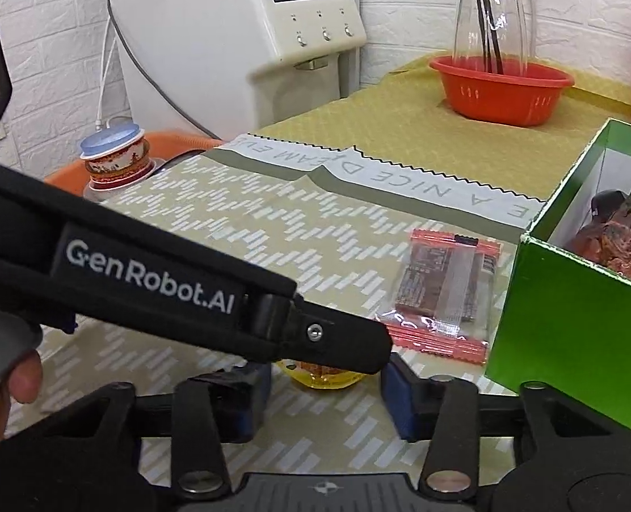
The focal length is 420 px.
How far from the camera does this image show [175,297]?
7.3 centimetres

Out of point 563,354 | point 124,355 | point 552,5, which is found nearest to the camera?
point 563,354

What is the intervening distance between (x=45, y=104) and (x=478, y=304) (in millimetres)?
912

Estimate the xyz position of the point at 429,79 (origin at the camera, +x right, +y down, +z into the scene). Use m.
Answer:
(0.177, -0.276, 0.604)

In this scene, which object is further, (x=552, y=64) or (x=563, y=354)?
(x=552, y=64)

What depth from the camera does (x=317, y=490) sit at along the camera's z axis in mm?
54

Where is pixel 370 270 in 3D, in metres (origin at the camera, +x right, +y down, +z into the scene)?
(0.030, 0.008, 0.232)

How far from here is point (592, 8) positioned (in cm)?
41.0

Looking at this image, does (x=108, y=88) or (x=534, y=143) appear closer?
(x=534, y=143)

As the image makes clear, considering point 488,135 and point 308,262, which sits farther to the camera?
point 488,135

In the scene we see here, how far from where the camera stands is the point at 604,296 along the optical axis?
0.107m

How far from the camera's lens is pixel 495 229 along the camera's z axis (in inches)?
10.09

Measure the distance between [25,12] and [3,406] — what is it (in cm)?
89.9

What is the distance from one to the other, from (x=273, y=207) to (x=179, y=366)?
0.145m

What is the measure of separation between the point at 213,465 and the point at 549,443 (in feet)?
0.189

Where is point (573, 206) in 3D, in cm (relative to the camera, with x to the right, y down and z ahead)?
(13.5, -2.6, 19.2)

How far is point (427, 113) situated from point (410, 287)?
1.112 ft

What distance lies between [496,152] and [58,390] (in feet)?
1.284

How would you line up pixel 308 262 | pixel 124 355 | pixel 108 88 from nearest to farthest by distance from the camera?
pixel 124 355 → pixel 308 262 → pixel 108 88

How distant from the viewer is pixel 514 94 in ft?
1.325

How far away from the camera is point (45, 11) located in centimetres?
63.6

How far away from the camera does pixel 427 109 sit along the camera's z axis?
1.612ft

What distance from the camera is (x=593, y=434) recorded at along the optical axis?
0.065m
